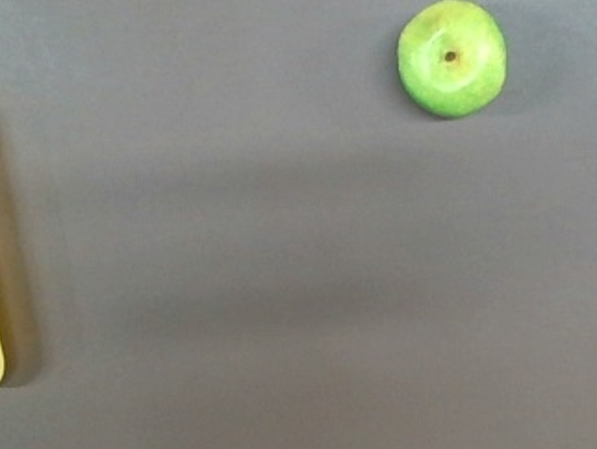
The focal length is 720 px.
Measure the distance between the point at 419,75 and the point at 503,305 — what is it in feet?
0.674

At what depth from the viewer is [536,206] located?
54.9 centimetres

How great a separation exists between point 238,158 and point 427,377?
9.48 inches

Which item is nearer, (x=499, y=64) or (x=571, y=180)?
(x=499, y=64)

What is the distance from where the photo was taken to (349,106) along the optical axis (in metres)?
0.562

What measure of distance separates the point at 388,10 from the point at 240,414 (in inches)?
14.34

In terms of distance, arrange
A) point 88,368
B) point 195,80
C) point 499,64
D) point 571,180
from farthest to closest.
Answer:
point 88,368
point 195,80
point 571,180
point 499,64

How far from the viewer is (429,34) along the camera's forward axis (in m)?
0.482

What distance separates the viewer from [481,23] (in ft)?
1.566

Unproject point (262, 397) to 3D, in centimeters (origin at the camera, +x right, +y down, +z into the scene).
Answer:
(-3.1, 15.3, 63.4)

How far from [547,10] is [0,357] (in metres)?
0.527

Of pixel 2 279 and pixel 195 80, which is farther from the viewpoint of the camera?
pixel 2 279

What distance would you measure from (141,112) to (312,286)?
0.640ft

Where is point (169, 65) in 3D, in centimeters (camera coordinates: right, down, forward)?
(-9.8, -12.3, 58.3)

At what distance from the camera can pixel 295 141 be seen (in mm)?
577

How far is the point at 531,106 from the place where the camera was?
1.750ft

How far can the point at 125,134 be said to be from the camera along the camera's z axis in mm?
603

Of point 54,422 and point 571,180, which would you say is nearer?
point 571,180

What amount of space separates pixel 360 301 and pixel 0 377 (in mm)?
317

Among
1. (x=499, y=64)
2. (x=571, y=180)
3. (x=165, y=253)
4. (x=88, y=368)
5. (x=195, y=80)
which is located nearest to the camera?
(x=499, y=64)

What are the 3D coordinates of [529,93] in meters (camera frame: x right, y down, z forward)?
(0.175, -0.099, 0.532)

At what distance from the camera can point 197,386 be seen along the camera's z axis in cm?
64.3

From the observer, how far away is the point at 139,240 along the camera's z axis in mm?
622
